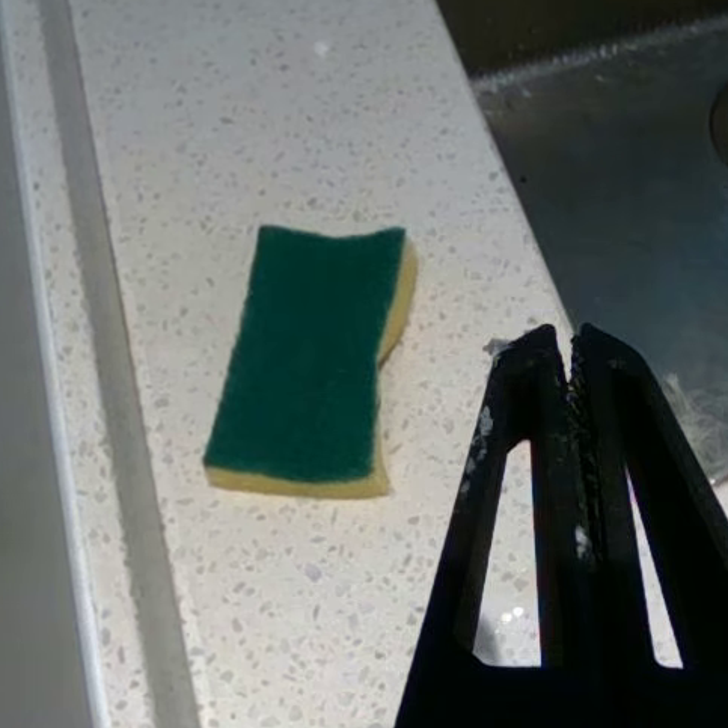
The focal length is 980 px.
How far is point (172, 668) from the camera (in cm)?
29.2
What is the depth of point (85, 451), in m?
0.31
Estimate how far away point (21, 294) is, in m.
0.35
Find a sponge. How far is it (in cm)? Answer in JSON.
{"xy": [309, 356], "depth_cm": 36.8}
